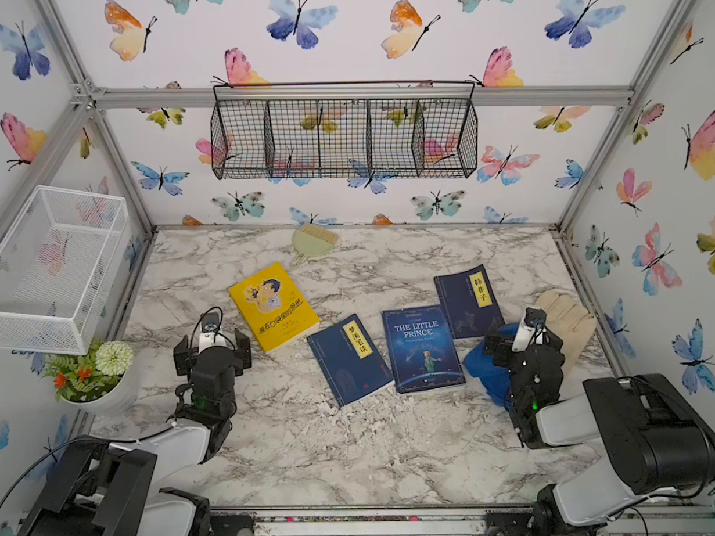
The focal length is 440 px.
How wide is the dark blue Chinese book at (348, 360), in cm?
12.5
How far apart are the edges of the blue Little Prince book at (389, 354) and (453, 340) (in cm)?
14.6
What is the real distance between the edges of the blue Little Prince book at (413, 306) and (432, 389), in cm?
20.3
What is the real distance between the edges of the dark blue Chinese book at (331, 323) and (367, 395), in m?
0.187
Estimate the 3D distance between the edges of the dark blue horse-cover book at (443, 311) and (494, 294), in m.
0.127
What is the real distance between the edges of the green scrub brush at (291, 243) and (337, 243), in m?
0.126
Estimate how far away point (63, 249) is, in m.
0.919
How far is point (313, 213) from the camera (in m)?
1.246
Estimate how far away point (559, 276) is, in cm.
113.1
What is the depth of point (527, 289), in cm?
109.8
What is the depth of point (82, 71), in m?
0.910
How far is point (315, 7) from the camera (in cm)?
84.3
